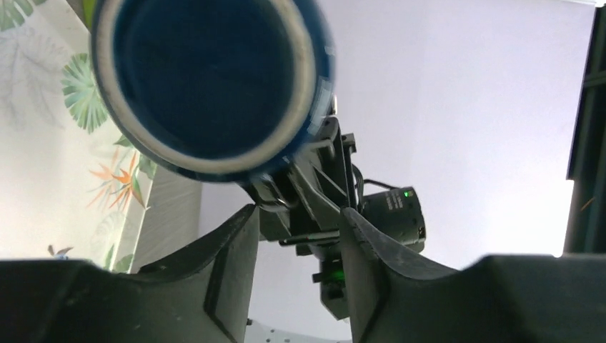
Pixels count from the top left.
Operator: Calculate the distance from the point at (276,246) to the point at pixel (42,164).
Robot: around 57.9 centimetres
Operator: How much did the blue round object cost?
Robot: I can't tell its price from the photo.
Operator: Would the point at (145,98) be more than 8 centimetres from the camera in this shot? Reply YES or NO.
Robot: YES
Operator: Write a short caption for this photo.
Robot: Gripper near a blue round object
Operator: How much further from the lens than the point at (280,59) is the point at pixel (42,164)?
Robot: around 13.3 centimetres
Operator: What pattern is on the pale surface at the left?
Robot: It has a tropical print of green leaves and orange flowers.
